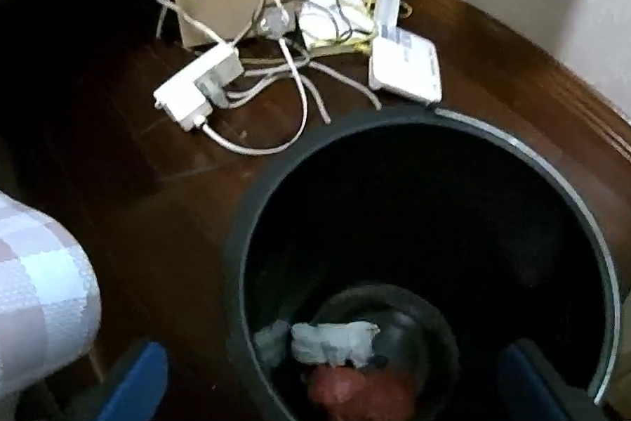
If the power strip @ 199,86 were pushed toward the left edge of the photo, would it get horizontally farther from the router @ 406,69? yes
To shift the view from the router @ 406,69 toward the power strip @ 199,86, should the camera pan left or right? left
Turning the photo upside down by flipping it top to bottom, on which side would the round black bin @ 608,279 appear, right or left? right
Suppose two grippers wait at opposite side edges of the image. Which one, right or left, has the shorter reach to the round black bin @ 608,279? right
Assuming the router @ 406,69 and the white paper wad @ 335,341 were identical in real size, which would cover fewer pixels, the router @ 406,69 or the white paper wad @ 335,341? the router
